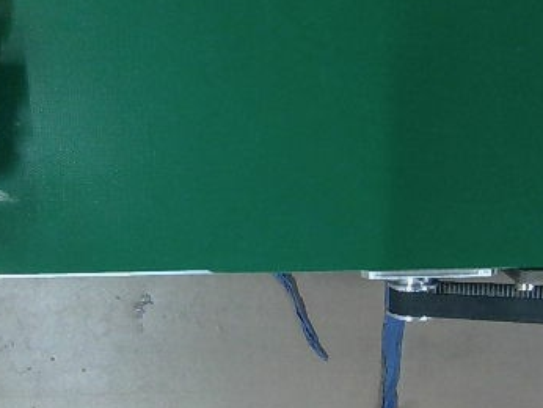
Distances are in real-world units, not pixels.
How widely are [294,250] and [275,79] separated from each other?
2.40 inches

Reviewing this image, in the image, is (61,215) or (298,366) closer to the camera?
(61,215)

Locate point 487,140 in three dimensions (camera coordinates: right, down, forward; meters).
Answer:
(0.076, -0.022, 0.260)

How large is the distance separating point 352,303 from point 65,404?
5.86 inches

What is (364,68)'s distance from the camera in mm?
259

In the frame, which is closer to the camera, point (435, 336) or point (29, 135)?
point (29, 135)

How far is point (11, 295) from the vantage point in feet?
1.137

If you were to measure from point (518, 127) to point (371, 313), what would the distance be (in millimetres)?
121

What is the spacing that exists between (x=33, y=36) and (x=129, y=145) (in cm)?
4.9

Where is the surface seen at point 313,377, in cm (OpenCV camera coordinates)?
(2.0, 8.4, 34.7)

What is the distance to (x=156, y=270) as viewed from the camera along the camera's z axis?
0.268m

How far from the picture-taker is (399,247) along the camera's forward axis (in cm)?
26.3

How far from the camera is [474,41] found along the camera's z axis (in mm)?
256

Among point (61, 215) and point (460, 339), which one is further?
point (460, 339)

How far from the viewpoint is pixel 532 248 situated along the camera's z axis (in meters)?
0.261

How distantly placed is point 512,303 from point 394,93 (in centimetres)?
9.5

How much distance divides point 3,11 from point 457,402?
10.19 inches

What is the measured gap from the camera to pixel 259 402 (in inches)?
13.75

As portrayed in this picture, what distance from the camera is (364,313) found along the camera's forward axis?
342 mm

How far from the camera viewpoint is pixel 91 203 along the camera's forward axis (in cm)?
26.7

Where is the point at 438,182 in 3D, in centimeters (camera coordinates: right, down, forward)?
(6.0, -0.8, 26.2)
